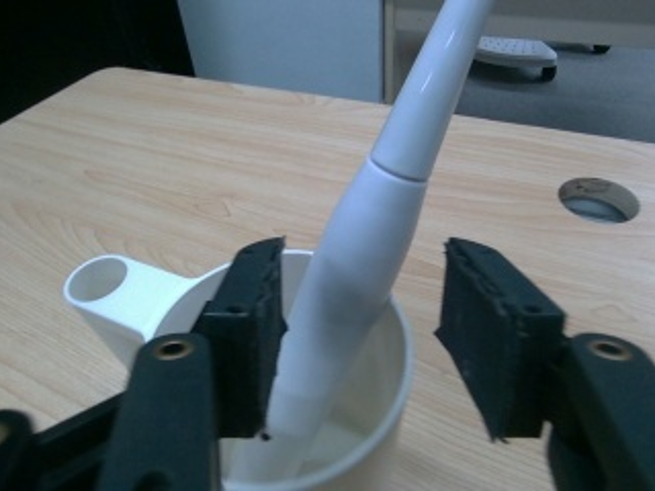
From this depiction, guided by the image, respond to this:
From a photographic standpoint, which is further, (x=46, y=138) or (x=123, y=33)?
(x=123, y=33)

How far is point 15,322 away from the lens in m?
0.266

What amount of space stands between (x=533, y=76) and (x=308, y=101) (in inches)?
61.02

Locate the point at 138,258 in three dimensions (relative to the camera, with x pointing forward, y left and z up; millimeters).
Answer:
(296, 126, -9)

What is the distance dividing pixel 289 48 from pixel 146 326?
4.522 ft

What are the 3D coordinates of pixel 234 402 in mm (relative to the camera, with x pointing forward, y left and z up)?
(75, 16, -26)

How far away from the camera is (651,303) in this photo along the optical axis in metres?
0.238

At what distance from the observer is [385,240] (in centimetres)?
11.4

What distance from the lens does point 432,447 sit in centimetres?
19.5

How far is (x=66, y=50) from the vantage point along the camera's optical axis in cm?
119.5

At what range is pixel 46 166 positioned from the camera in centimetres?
38.9

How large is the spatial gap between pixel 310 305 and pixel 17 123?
0.475m

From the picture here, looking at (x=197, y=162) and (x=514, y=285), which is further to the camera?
(x=197, y=162)

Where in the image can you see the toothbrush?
(355,277)

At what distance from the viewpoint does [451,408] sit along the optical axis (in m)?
0.206

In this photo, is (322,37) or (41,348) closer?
(41,348)

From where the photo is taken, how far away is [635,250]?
266 mm

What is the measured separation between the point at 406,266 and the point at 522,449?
0.116m
